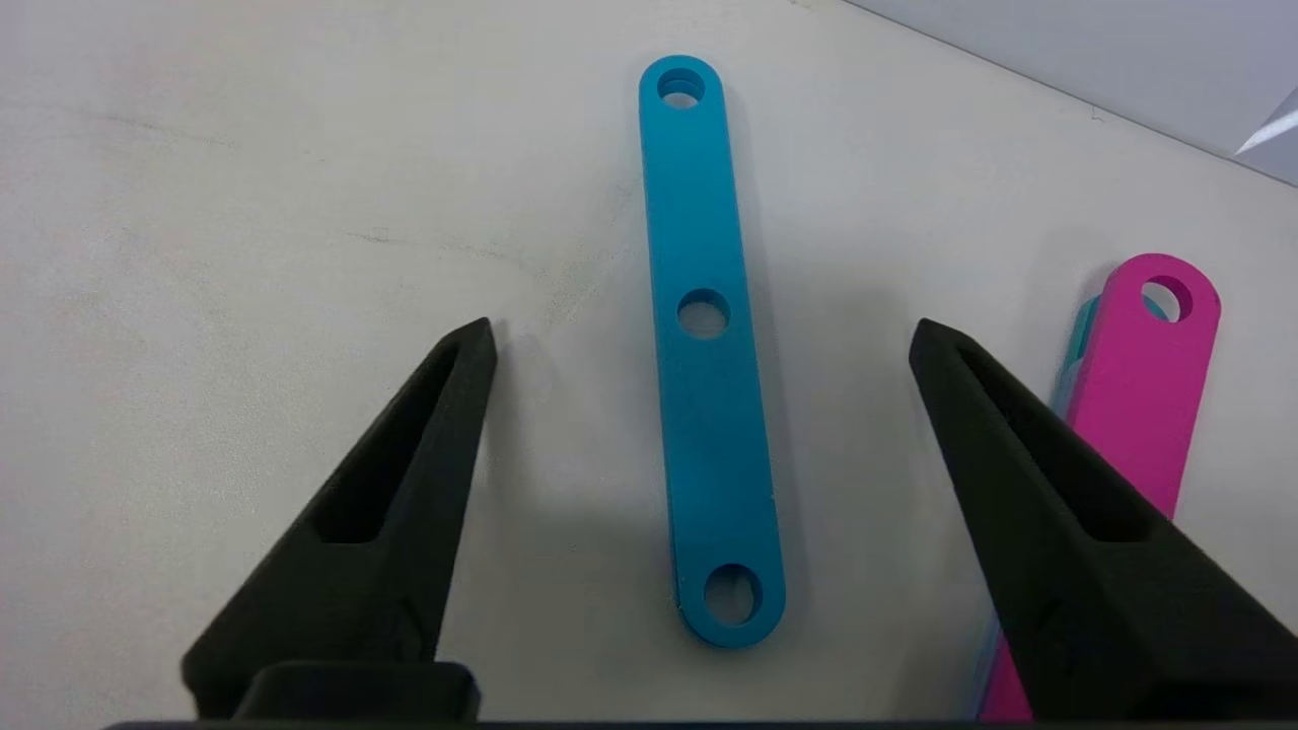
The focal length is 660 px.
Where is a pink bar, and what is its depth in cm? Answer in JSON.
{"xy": [1135, 406], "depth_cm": 11.5}
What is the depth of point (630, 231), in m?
0.134
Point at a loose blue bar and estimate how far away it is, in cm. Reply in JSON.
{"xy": [711, 406], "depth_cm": 11.9}
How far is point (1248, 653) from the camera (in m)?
0.065
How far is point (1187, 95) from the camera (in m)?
0.141
